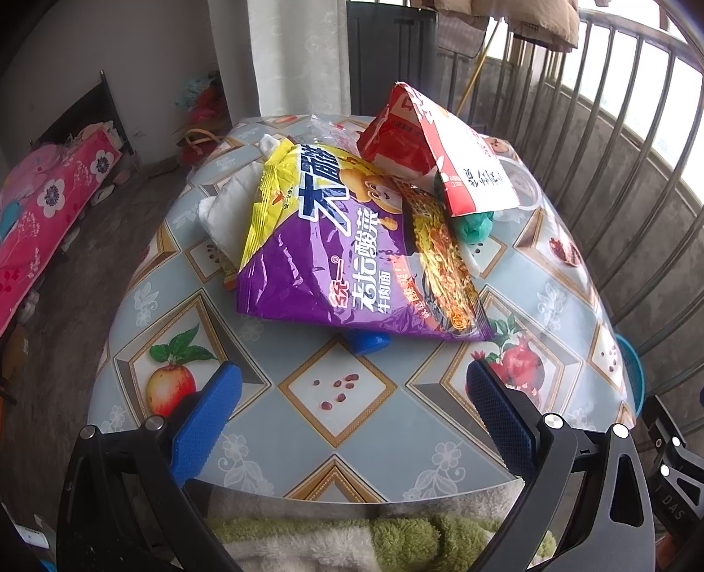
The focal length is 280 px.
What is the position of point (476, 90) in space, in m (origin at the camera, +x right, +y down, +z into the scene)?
(0.744, -1.189, 1.238)

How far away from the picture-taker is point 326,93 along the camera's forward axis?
805mm

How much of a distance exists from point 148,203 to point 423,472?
5.952 feet

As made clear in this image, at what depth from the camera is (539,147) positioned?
1024mm

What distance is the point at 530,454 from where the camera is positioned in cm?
5.4

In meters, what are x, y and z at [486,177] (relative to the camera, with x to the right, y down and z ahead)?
(0.128, -0.104, 0.226)

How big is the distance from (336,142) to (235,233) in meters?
0.133

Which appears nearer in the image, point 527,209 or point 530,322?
point 530,322

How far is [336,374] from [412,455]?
0.086m

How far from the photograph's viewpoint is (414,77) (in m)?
0.810

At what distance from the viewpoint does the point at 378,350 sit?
0.205 meters

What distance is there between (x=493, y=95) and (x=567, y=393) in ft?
5.893

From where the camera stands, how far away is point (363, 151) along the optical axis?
24.4cm

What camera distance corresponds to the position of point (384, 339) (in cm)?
19.4

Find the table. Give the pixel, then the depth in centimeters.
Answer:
[349,447], 17.4 centimeters

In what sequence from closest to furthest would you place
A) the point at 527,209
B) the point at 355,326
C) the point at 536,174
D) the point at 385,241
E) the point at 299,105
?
the point at 355,326
the point at 385,241
the point at 527,209
the point at 299,105
the point at 536,174

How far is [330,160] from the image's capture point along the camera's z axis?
0.214 m

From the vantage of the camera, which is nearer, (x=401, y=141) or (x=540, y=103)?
(x=401, y=141)
